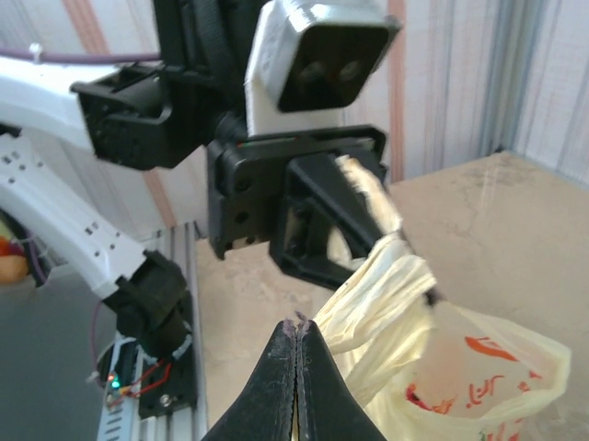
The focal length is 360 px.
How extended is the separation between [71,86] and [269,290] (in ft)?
1.306

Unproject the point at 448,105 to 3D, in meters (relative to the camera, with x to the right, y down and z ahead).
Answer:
(0.344, -0.249, 0.792)

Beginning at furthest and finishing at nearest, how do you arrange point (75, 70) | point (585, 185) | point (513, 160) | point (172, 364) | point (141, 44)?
1. point (513, 160)
2. point (585, 185)
3. point (141, 44)
4. point (172, 364)
5. point (75, 70)

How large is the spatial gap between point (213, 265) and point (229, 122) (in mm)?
460

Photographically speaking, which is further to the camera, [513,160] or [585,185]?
[513,160]

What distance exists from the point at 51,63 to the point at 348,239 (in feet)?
0.926

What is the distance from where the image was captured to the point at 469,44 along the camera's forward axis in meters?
0.730

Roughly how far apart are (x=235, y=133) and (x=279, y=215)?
0.221 ft

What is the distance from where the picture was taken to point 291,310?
1.748ft

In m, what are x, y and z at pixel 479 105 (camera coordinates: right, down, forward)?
(0.420, -0.255, 0.811)

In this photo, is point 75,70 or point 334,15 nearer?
point 334,15

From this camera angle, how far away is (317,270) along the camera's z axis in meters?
0.176

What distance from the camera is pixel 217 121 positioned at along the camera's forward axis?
0.239 meters

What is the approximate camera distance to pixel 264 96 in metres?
0.165

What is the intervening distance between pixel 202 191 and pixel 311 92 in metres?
0.638

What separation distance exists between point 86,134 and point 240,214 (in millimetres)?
170

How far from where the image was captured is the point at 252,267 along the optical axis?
24.63 inches

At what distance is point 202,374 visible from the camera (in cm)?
46.9

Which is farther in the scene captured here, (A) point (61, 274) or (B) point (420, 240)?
(A) point (61, 274)

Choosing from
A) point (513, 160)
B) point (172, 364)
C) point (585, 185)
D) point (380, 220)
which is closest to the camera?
point (380, 220)

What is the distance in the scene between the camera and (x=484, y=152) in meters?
0.879

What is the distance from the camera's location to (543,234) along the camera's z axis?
57.5cm

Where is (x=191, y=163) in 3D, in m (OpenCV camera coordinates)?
(-0.199, -0.108, 0.718)
